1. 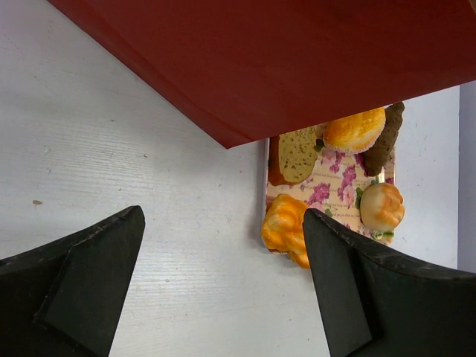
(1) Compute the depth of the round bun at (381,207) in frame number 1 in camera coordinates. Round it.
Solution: 46 centimeters
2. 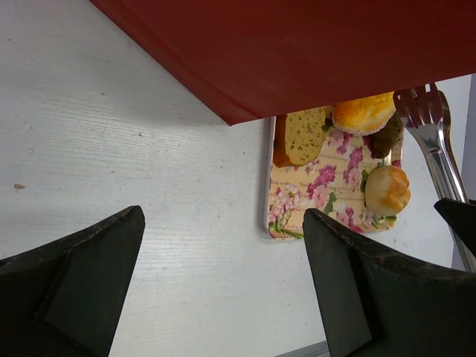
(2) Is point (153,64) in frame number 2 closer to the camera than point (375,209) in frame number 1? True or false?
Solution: True
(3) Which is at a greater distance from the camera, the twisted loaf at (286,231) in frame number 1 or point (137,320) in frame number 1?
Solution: The twisted loaf at (286,231) in frame number 1
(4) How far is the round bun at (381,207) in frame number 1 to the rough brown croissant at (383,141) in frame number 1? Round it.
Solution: 10 centimeters
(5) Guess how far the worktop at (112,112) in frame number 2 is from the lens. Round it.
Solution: 26 centimeters
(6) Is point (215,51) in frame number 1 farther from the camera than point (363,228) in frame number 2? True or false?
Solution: False
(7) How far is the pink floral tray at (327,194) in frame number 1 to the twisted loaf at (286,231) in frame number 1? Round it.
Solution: 13 centimeters
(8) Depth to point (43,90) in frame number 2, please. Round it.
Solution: 23 centimeters
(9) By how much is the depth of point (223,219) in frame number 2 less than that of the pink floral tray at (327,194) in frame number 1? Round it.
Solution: 11 centimeters
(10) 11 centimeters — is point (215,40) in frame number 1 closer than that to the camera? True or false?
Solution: False
